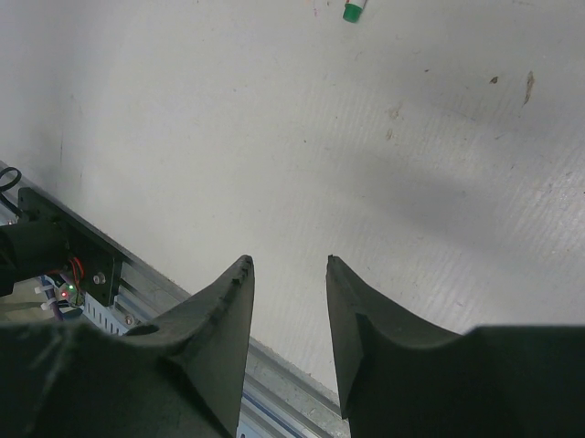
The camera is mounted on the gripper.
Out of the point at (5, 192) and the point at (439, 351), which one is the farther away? The point at (5, 192) sits farther back.
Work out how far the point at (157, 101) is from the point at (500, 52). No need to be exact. Around 26 centimeters.
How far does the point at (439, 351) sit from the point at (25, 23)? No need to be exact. 52 centimeters or so.
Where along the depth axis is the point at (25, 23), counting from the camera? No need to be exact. About 39 centimeters.
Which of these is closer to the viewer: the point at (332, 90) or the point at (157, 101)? The point at (332, 90) is the nearer one.
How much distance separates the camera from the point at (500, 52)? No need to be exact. It's about 18 centimeters away.
